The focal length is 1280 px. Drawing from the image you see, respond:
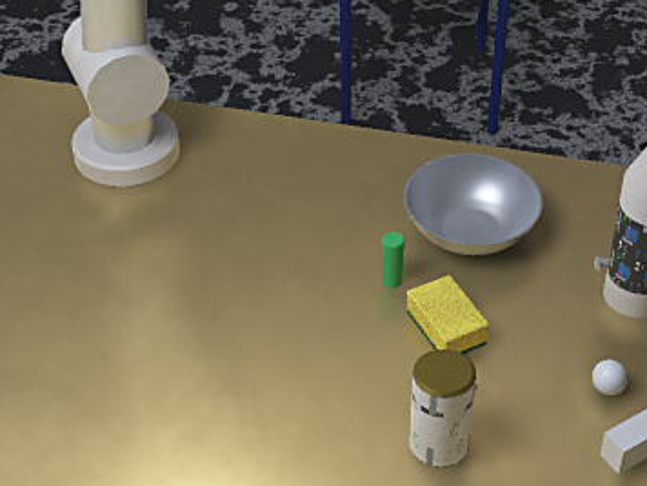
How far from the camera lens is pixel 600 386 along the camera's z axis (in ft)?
4.721

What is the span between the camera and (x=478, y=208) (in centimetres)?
168.7

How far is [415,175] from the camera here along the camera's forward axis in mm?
1659

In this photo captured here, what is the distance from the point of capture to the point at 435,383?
1317mm

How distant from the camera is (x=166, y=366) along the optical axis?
1504mm

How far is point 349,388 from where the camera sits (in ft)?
4.835

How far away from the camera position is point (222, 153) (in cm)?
178.4

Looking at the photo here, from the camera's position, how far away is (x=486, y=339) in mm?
1509
